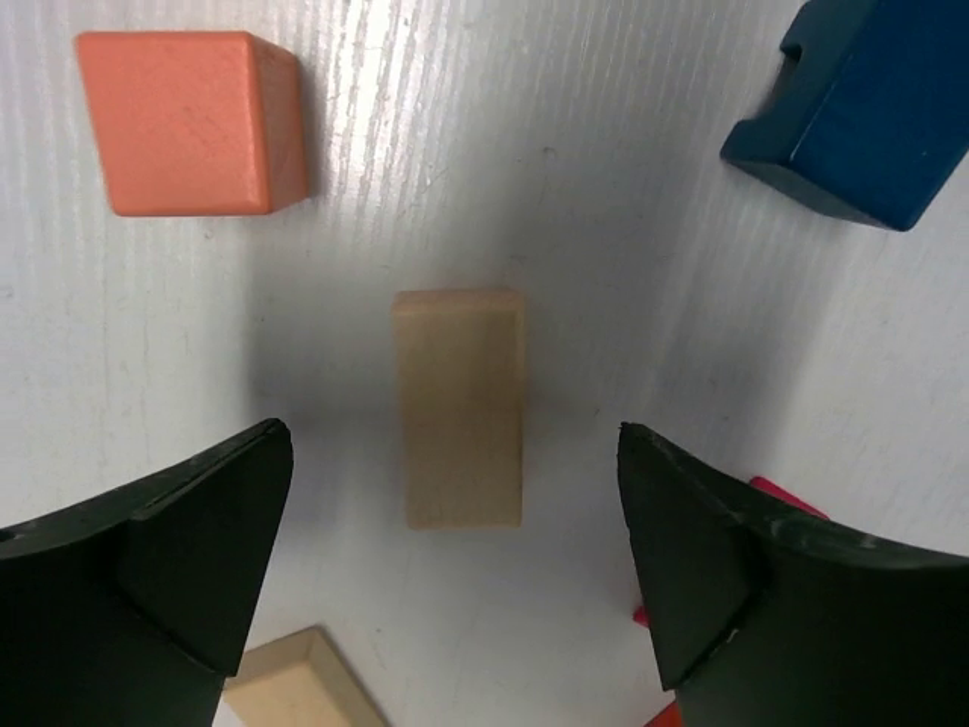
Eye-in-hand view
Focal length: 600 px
Moving your eyes downward from the top of the picture, which do you hit first: the brown block near (459, 336) or the blue block near (863, 137)?
the blue block
If the gripper were directly over the brown block near (459, 336) but should be over the orange cube near (197, 120), which way should it shift to correct the error, left or right?
left
Looking from the camera, on which side of the orange cube near (197, 120) would you find the brown block near (459, 336), left or right?
right
Suppose the image is mirrored across its horizontal midline. Is the small pale tan block near (294, 682) then left or right of centre?
left
If the blue block near (863, 137) tows the small pale tan block near (294, 682) behind it, which way is the pair heading in the image, left or right?
right
Someone says the orange cube near (197, 120) is farther from the camera than the small pale tan block near (294, 682). Are they right?
no
